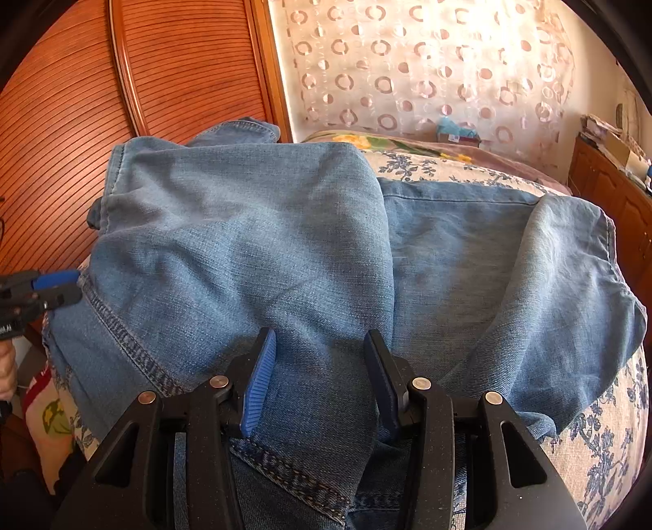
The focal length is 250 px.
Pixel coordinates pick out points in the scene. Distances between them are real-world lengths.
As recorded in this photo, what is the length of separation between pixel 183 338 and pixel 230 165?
0.139m

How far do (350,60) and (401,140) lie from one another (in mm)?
1003

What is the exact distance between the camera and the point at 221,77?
2.562 ft

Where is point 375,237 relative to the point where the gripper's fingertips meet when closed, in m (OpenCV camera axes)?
(0.034, -0.057, 0.023)

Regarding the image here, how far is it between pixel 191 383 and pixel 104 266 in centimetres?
11.7

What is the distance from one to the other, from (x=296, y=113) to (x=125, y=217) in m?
2.279

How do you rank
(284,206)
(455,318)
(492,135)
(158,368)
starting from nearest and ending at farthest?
1. (158,368)
2. (455,318)
3. (284,206)
4. (492,135)

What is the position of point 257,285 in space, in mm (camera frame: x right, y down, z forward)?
(-34, 9, 137)

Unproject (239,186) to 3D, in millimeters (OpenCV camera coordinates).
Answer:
(-60, -64, 177)

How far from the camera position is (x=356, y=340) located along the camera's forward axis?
0.121 m

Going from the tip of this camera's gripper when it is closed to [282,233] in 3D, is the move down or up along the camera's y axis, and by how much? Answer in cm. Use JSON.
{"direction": "up", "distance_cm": 6.0}

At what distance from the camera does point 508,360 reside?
8.4 centimetres

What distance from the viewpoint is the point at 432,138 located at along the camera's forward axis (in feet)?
5.262

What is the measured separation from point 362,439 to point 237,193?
0.172 metres

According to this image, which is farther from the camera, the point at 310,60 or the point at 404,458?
the point at 310,60

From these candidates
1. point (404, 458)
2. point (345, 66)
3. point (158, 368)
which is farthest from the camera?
point (345, 66)

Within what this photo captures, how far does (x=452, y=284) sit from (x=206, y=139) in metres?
0.365

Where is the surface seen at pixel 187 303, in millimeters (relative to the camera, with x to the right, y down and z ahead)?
(-71, 17, 122)

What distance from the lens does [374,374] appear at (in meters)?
0.093

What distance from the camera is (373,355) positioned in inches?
3.85

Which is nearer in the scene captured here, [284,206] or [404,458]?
[404,458]

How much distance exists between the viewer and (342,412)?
0.095 metres

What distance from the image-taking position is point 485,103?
1203 millimetres

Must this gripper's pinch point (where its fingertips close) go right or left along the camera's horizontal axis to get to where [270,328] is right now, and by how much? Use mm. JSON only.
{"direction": "left", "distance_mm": 24}

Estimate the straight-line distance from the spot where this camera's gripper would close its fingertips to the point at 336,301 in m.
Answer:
0.022

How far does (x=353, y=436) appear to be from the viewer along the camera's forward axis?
0.087 m

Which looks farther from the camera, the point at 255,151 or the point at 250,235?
the point at 255,151
